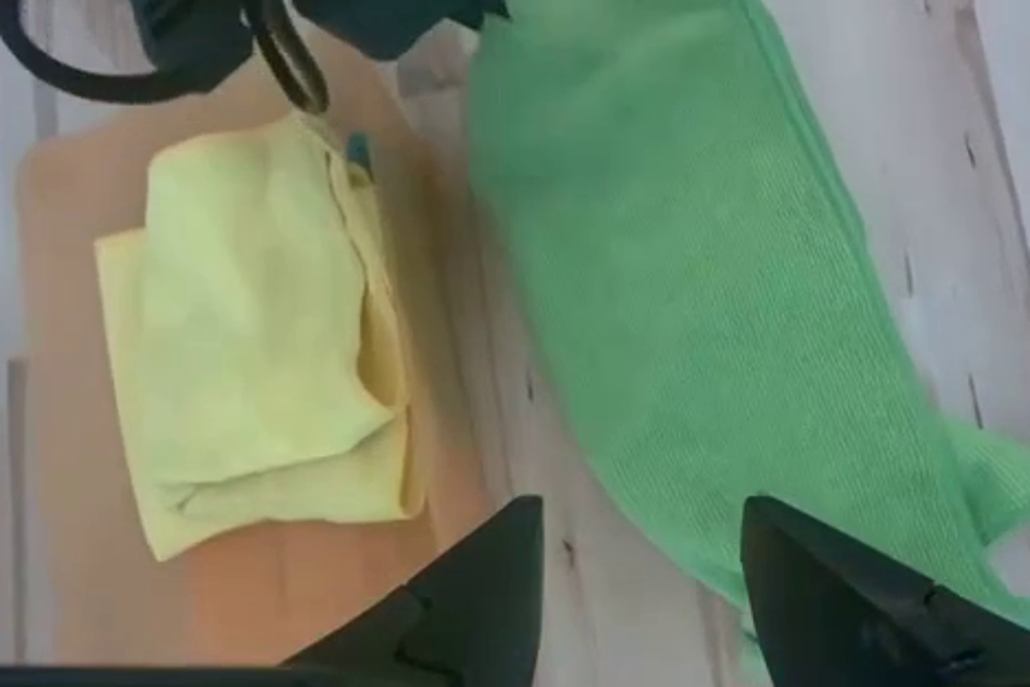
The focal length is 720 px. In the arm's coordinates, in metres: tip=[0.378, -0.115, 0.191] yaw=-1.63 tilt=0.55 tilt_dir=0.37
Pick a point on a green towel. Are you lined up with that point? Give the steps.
Green towel: pixel (664, 189)
Where the gripper would land: (718, 506)
Gap right in the picture ≈ -0.019 m
Gap up in the picture ≈ 0.137 m
Picture right, in the arm's axes = (cos(yaw), sin(yaw)) = (cos(-1.63), sin(-1.63)) = (-0.059, -0.998)
Picture up, in the arm's axes = (-sin(yaw), cos(yaw)) = (0.998, -0.059)
Move = gap right × picture right + gap up × picture up = -0.019 × (-0.059, -0.998) + 0.137 × (0.998, -0.059) = (0.138, 0.011) m
New position = tip + move = (0.378, -0.115) + (0.138, 0.011) = (0.516, -0.104) m
Length of the move = √(0.138² + 0.011²) = 0.138 m
Lined up (within 0.02 m)? 0.138 ≥ 0.02, so no
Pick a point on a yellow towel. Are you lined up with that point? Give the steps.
Yellow towel: pixel (253, 330)
Where the gripper would land: (718, 506)
Gap right in the picture ≈ -0.204 m
Gap up in the picture ≈ 0.078 m
Picture right, in the arm's axes = (cos(yaw), sin(yaw)) = (cos(-1.63), sin(-1.63)) = (-0.059, -0.998)
Picture up, in the arm's axes = (-sin(yaw), cos(yaw)) = (0.998, -0.059)
Move = gap right × picture right + gap up × picture up = -0.204 × (-0.059, -0.998) + 0.078 × (0.998, -0.059) = (0.090, 0.199) m
New position = tip + move = (0.378, -0.115) + (0.090, 0.199) = (0.468, 0.084) m
Length of the move = √(0.090² + 0.199²) = 0.218 m
Lined up (within 0.02 m)? 0.218 ≥ 0.02, so no
